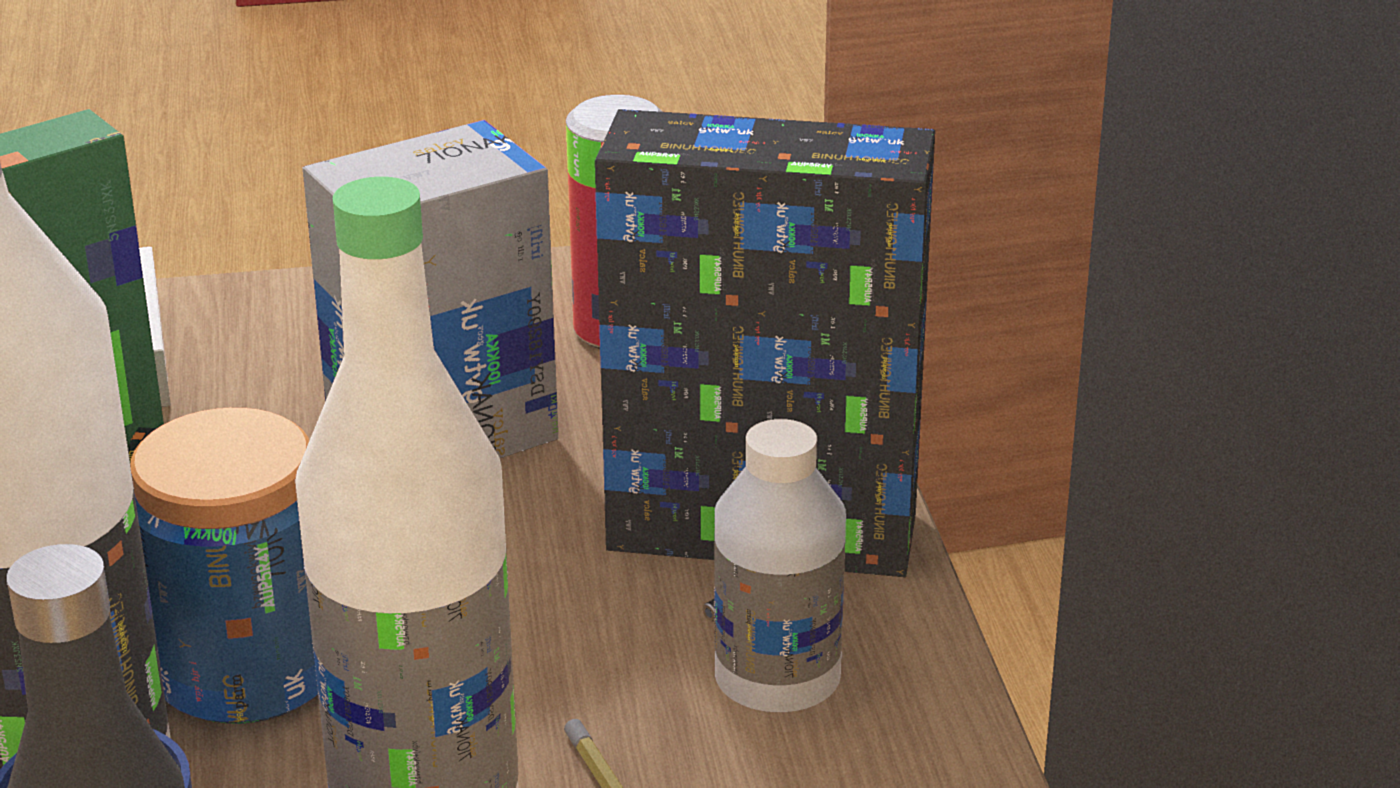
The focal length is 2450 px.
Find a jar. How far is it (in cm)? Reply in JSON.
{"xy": [226, 563], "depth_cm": 102.6}
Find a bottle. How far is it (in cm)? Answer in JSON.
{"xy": [403, 533], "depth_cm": 87.8}
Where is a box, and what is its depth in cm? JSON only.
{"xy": [760, 318], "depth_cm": 110.8}
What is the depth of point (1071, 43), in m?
2.459
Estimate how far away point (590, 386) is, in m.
1.321
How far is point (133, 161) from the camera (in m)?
3.623
